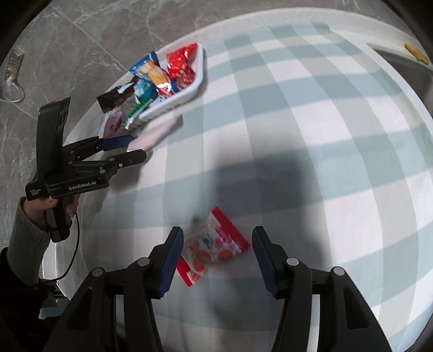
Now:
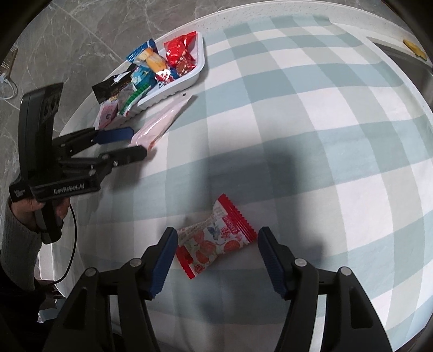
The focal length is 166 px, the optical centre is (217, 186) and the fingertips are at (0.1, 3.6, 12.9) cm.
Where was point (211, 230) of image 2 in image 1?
[205, 241]
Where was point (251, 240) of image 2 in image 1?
[243, 249]
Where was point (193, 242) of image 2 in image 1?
[189, 252]
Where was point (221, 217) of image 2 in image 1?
[215, 228]
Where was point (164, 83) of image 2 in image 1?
[165, 97]
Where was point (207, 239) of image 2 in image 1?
[202, 249]
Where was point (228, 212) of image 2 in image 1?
[221, 223]
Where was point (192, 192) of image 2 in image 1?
[188, 204]
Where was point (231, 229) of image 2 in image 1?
[224, 239]
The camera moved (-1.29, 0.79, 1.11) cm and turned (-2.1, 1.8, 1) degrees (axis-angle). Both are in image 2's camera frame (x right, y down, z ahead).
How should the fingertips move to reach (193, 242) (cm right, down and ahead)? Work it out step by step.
Same point in image 1: (189, 252)
Lens distortion: too large to triangulate
Depth ≈ 13.9 cm
Right of the camera ≈ -2.1 cm
Down from the camera ≈ 4.9 cm
From the fingertips = (right, down, depth) - fingertips = (-2.1, 4.9, 13.9) - (0.1, 3.6, 12.9) = (-2.2, 1.3, 1.0) cm
Between the fingers? maybe
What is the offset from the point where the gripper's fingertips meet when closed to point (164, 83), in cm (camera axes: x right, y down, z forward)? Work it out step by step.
Same point in image 1: (165, 97)
Lens distortion: too large to triangulate
Depth ≈ 21.9 cm
Right of the camera ≈ -8.4 cm
Down from the camera ≈ -16.6 cm
From the fingertips = (right, down, depth) - fingertips = (-8.4, -16.6, 21.9) - (0.1, 3.6, 12.9) = (-8.5, -20.2, 9.0) cm
Between the fingers? no
